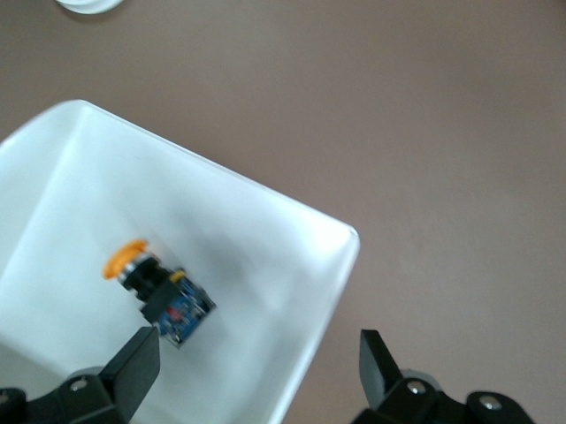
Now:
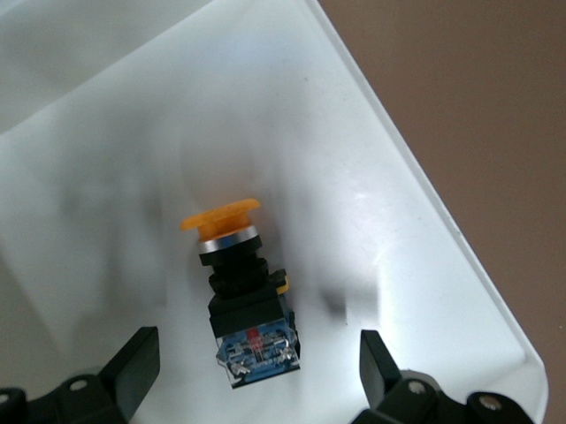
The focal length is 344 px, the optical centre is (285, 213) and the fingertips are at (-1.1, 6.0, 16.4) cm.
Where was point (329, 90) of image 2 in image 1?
[153, 156]
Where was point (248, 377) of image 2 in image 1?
[182, 337]
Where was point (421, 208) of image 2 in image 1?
[231, 183]
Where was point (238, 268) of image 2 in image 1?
[145, 280]
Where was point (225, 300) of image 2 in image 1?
[147, 301]
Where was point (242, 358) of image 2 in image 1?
[173, 328]
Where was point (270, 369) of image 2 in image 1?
[192, 326]
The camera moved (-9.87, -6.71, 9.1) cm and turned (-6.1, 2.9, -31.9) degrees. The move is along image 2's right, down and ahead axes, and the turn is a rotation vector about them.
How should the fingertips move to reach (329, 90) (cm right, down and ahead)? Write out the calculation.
Same point in image 1: (153, 156)
Lens distortion: small
Corrected for the turn = (153, 156) rotated by (6.1, -2.9, 31.9) degrees = (192, 48)
Disparity in x = 192 − 329 = -137 px
Pixels from centre = 192 − 285 = -93 px
Depth = (focal length × move right − pixels from centre × move ahead) ÷ disparity = (344 × (-9.87) − (-93) × 9.1) ÷ (-137) = (-3395.28 − (-846.3)) ÷ (-137) = -2548.98 ÷ (-137) = 18.6 cm
Right of the camera = (x − centre x) × depth ÷ focal length = (329 − 285) × 18.6 ÷ 344 = 2.4 cm
Down from the camera = (y − centre y) × depth ÷ focal length = (90 − 213) × 18.6 ÷ 344 = -6.7 cm
Offset = (right, down, depth) − fingertips = (2.4, -6.7, 18.6) − (-1.1, 6.0, 16.4) = (3.5, -12.7, 2.2) cm
Is that point where the fingertips would close? no
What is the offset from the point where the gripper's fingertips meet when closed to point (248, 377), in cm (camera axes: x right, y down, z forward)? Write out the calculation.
Same point in image 1: (182, 337)
Lens distortion: small
Corrected for the turn = (182, 337) rotated by (6.1, -2.9, 31.9) degrees = (126, 224)
Disparity in y = 224 − 377 = -153 px
Pixels from centre = 224 − 213 = 11 px
Depth = (focal length × move down − pixels from centre × move ahead) ÷ disparity = (344 × (-6.71) − 11 × 9.1) ÷ (-153) = (-2308.24 − 100.1) ÷ (-153) = -2408.34 ÷ (-153) = 15.7 cm
Right of the camera = (x − centre x) × depth ÷ focal length = (248 − 285) × 15.7 ÷ 344 = -1.7 cm
Down from the camera = (y − centre y) × depth ÷ focal length = (377 − 213) × 15.7 ÷ 344 = 7.5 cm
Offset = (right, down, depth) − fingertips = (-1.7, 7.5, 15.7) − (-1.1, 6.0, 16.4) = (-0.6, 1.5, -0.7) cm
Is that point where the fingertips would close? maybe
